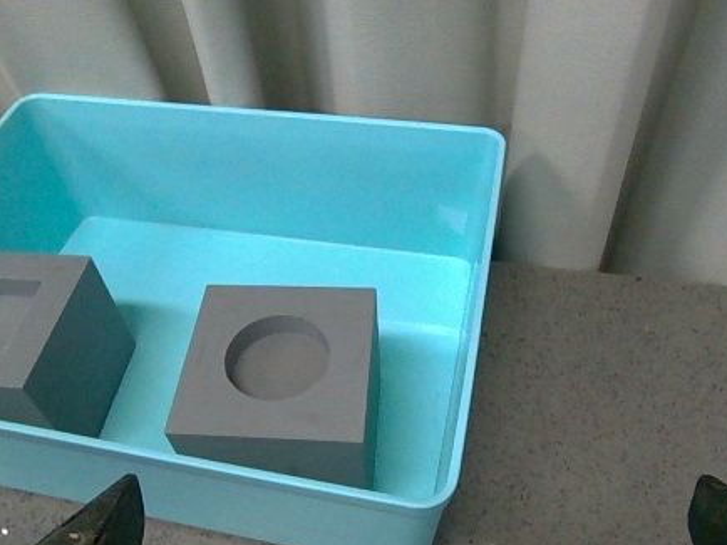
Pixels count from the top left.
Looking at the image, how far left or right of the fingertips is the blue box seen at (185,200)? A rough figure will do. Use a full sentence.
Taken left-right from the claw, the blue box seen at (185,200) is located 13 centimeters to the left.

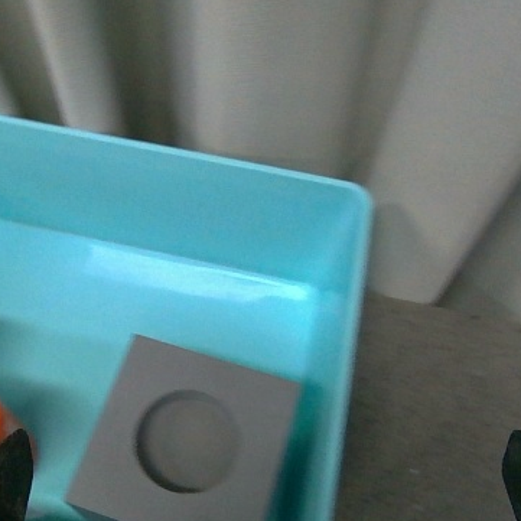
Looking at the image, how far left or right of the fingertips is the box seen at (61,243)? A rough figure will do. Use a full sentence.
Taken left-right from the claw, the box seen at (61,243) is located 12 centimeters to the left.

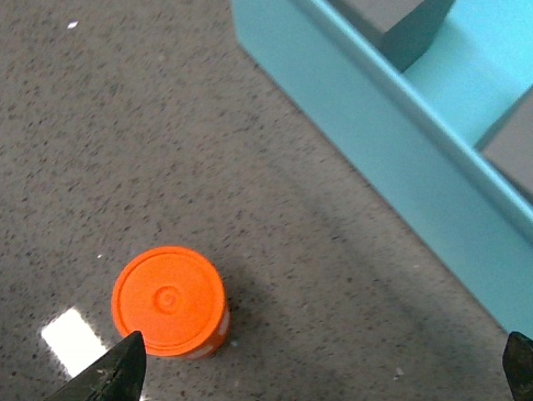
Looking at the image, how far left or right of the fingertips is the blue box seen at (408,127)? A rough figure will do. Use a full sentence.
Taken left-right from the claw, the blue box seen at (408,127) is located 5 centimeters to the right.

